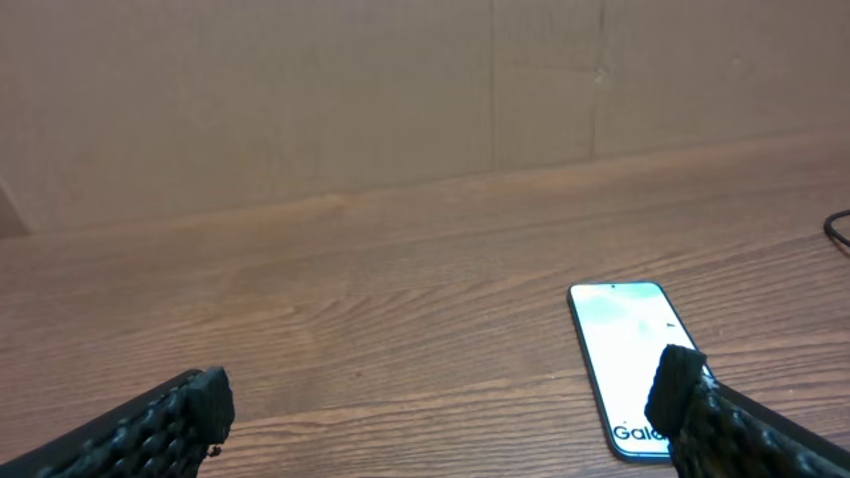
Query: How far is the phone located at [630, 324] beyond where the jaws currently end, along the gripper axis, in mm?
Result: approx. 197 mm
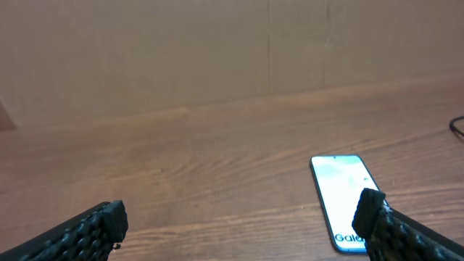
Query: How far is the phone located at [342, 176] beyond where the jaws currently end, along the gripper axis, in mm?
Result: approx. 201 mm
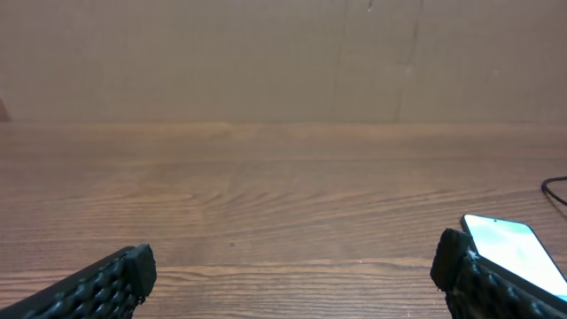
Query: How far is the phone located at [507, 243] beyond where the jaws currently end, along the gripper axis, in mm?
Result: approx. 178 mm
